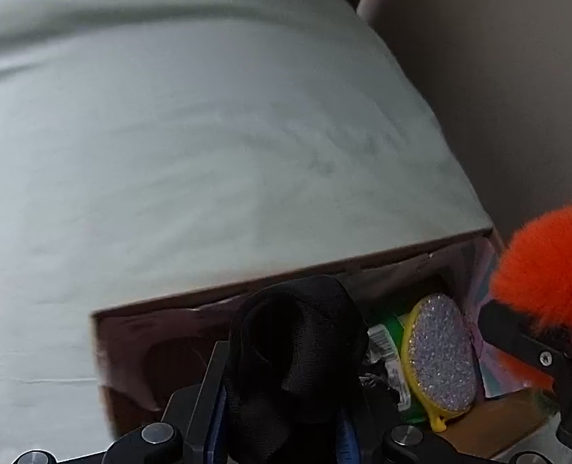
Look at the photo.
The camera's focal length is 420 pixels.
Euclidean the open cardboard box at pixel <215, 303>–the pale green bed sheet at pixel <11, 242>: 226 mm.
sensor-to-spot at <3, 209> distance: 340 mm.
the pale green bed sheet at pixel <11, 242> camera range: 330 mm.
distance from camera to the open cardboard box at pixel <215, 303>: 259 mm.
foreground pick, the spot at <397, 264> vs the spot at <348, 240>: The spot at <397, 264>.
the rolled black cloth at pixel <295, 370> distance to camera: 87 mm.
